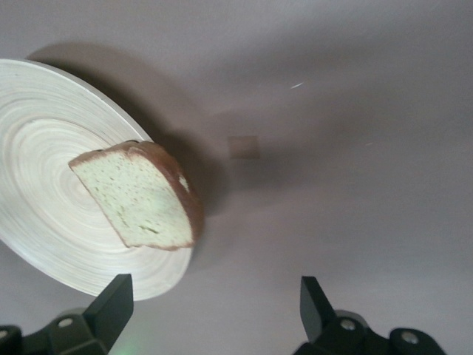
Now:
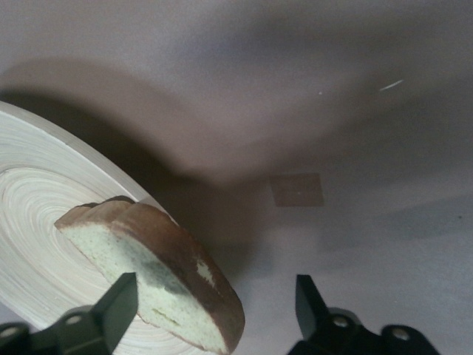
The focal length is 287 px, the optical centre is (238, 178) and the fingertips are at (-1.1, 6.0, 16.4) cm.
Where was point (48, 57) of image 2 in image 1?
[85, 41]
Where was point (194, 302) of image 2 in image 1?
[176, 202]
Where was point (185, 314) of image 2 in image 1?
[166, 217]
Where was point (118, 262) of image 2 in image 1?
[122, 185]
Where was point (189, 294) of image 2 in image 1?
[174, 195]
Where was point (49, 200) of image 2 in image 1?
[61, 147]
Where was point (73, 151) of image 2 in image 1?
[105, 104]
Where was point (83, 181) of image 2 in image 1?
[97, 131]
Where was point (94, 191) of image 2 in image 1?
[104, 140]
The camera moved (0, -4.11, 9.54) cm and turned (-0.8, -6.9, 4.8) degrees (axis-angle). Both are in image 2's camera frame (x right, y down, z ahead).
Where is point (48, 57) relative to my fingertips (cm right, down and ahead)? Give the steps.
In image 1: (85, 41)
Lens distortion: small
Without the rotation = (85, 41) rotated by (0.8, 6.9, -4.8) degrees = (116, 55)
Disparity in x = 116 - 48 = 68 px
Pixels from centre = 116 - 238 = -122 px
Depth = (focal length · move right - pixels from centre · move ahead) / disparity = (287 · 0 - (-122) · 9.54) / 68 = (0 - (-1163.88)) / 68 = 1163.88 / 68 = 17.1 cm
Right of the camera ≈ -11.5 cm
Down from the camera ≈ -7.3 cm
From the fingertips = (right, down, depth) - fingertips = (-11.5, -7.3, 17.1) - (-1.1, 6.0, 16.4) = (-10.4, -13.3, 0.7) cm
If I closed now, would that point be between the fingertips? no
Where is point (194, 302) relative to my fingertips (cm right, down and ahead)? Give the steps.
In image 1: (176, 202)
Lens distortion: small
Without the rotation = (176, 202) rotated by (0.8, 6.9, -4.8) degrees = (213, 201)
Disparity in y = 201 - 302 = -101 px
Pixels from centre = 201 - 178 = 23 px
Depth = (focal length · move down - pixels from centre · move ahead) / disparity = (287 · (-4.11) - 23 · 9.54) / (-101) = (-1179.57 - 219.42) / (-101) = -1398.99 / (-101) = 13.9 cm
Right of the camera = (x - centre x) · depth / focal length = (194 - 238) · 13.9 / 287 = -2.1 cm
Down from the camera = (y - centre y) · depth / focal length = (302 - 178) · 13.9 / 287 = 6.0 cm
From the fingertips = (right, down, depth) - fingertips = (-2.1, 6.0, 13.9) - (-1.1, 6.0, 16.4) = (-1.0, 0.0, -2.5) cm
If I closed now, would that point be between the fingertips? yes
